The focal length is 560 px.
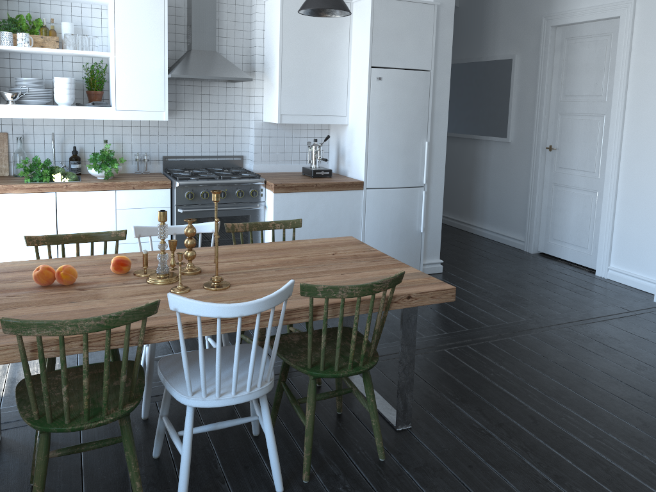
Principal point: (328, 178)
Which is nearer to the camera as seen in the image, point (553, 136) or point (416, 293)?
point (416, 293)

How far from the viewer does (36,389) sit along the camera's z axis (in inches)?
79.9

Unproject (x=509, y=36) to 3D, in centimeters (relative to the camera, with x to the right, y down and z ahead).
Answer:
(201, -158, 624)

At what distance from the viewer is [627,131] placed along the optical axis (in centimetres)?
495

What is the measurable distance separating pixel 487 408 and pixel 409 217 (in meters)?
2.18

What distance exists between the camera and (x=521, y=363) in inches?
132

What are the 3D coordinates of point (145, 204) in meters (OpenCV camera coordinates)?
(-1.39, 0.20, 4.28)

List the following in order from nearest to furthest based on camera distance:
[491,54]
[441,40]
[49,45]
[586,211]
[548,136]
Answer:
[49,45], [441,40], [586,211], [548,136], [491,54]

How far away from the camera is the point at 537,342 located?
12.1 ft

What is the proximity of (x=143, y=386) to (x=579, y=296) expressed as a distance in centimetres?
375

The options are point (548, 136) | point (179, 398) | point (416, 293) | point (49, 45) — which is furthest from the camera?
point (548, 136)

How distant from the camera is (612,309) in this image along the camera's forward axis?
433 centimetres

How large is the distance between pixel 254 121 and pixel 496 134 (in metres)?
2.98

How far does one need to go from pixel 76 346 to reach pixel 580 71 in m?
5.12

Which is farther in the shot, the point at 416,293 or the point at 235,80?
the point at 235,80

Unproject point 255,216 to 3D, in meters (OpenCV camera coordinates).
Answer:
(-0.58, 0.30, 4.50)

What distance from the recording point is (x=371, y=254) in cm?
300

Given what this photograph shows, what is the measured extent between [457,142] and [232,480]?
18.2 feet

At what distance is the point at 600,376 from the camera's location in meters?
3.23

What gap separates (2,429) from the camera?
2.53 meters

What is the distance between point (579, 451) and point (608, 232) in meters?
3.07

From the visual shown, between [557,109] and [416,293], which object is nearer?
[416,293]

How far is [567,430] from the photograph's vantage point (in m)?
2.67
